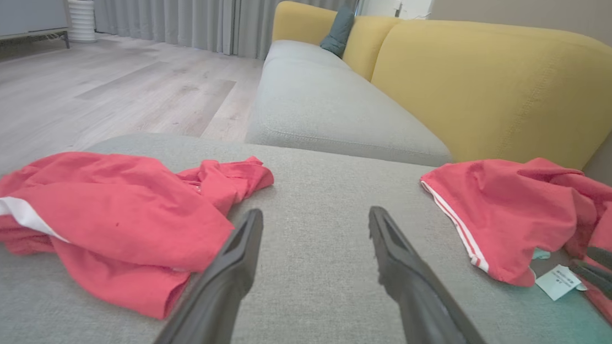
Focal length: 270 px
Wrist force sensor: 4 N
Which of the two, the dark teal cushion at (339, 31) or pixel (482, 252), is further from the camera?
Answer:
dark teal cushion at (339, 31)
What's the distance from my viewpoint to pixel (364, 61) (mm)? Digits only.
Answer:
1739
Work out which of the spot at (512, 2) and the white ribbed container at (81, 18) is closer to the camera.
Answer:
spot at (512, 2)
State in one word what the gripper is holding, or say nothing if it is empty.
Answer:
Nothing
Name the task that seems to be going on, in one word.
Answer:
Folding
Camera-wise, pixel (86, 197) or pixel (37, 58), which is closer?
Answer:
pixel (86, 197)
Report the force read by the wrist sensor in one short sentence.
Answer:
The wrist force sensor reads 4 N.
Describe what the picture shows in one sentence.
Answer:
Two dark gripper fingers are open over a grey sofa with a yellow backrest, with crumpled red fabric with white trim lying on the left and right.
